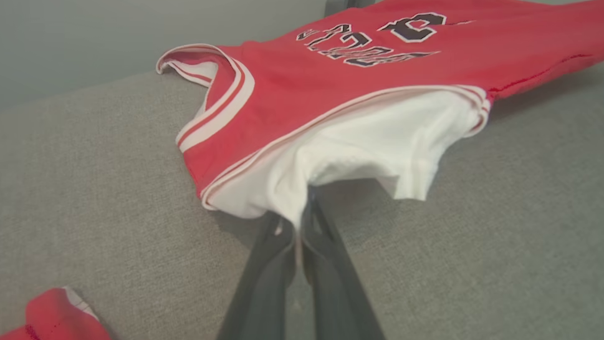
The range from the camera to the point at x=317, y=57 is 0.247 m.
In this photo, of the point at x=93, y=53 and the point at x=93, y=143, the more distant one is the point at x=93, y=53.
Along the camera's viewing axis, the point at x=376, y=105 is 0.142 m out.
